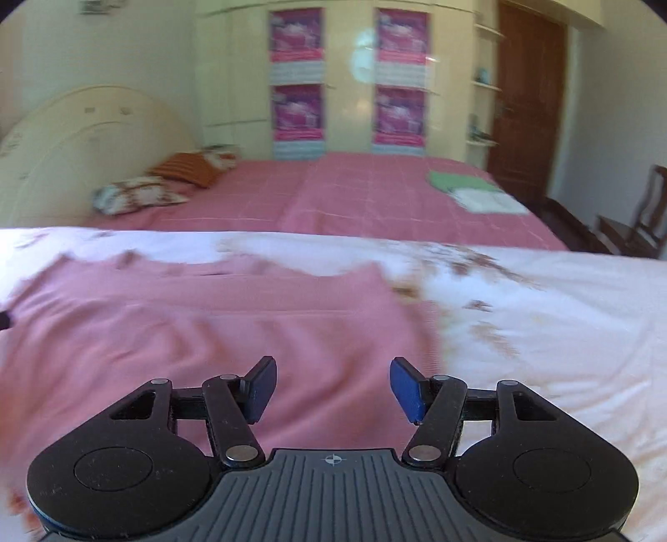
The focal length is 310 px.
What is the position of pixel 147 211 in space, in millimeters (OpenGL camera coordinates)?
(-818, 339, -1159)

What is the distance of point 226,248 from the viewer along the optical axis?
1.128ft

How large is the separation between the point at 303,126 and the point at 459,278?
2.25 meters

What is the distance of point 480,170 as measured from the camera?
63.37 inches

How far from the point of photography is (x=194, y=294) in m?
0.27

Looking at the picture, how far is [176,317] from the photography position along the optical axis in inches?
9.51

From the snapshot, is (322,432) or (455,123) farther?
(455,123)

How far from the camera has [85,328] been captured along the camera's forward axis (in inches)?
8.75

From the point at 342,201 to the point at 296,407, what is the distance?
999 millimetres

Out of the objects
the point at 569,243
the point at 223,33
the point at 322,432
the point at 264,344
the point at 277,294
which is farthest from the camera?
the point at 569,243

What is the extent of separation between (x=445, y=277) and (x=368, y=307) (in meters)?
0.09

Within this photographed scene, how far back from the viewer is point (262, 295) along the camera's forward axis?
27.1cm

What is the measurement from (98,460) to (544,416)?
0.357ft

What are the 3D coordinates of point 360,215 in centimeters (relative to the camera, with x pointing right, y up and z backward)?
(8.9, 24.4, -101.0)

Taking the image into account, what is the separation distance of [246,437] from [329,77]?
2.42 metres

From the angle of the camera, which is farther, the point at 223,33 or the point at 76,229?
the point at 223,33

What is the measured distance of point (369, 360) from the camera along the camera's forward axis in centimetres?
20.8

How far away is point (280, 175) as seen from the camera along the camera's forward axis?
1.58 m

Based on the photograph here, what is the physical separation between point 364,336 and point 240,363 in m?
0.09

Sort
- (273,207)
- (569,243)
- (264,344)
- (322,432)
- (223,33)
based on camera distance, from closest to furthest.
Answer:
(322,432) → (264,344) → (273,207) → (223,33) → (569,243)

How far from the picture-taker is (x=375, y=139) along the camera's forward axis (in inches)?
85.29

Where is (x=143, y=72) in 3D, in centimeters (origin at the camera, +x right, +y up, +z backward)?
(-114.4, 129.6, -125.9)

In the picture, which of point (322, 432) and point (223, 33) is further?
point (223, 33)
